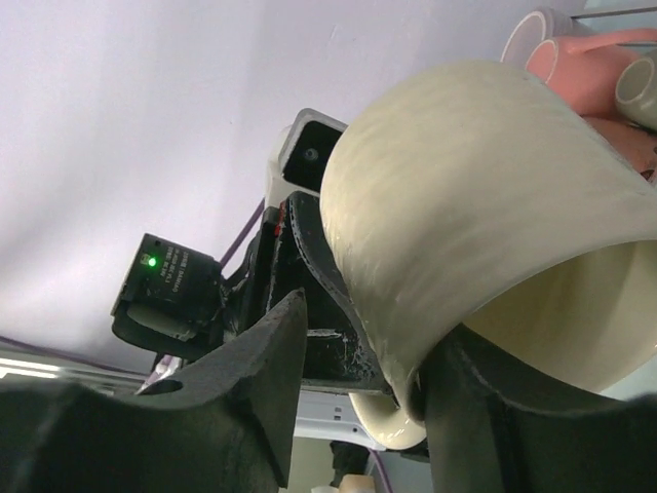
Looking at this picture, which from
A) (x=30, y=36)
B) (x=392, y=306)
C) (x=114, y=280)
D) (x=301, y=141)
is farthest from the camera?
(x=114, y=280)

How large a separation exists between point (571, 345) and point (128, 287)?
23.3cm

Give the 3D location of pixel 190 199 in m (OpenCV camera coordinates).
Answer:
(-0.232, -0.079, 0.771)

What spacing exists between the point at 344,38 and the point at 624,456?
2.399 feet

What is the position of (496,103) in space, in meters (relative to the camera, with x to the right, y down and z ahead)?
(0.046, -0.039, 0.116)

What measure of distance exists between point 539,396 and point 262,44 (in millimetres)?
709

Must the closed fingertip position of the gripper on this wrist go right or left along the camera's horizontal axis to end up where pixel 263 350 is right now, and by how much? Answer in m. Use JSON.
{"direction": "left", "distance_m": 0.024}

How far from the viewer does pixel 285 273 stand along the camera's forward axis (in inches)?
8.81

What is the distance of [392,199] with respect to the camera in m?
0.115

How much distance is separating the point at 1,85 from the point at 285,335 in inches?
30.89

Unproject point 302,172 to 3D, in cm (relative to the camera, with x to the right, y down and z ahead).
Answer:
(-1.5, -4.4, 26.3)

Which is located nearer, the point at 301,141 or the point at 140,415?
the point at 140,415

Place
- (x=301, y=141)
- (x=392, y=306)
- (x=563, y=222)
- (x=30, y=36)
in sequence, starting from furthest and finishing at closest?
(x=30, y=36) → (x=301, y=141) → (x=392, y=306) → (x=563, y=222)

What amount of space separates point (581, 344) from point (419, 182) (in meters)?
0.085

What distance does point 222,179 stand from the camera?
0.760 metres

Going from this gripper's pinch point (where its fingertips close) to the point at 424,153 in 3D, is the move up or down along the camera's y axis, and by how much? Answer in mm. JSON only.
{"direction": "up", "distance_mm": 41}

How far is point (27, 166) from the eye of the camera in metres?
0.733

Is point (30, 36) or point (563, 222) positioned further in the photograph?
point (30, 36)

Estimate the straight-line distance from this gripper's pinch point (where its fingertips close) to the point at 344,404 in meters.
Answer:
0.479

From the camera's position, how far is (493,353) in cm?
8.8

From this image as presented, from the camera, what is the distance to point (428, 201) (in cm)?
10.6

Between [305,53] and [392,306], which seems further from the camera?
[305,53]

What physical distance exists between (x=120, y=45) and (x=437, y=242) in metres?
0.718

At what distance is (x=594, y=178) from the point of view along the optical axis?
0.096 m

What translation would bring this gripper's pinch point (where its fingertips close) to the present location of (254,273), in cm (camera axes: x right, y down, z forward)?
(-5.0, -0.3, 9.0)

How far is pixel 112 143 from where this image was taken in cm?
72.5

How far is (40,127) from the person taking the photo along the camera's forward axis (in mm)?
710
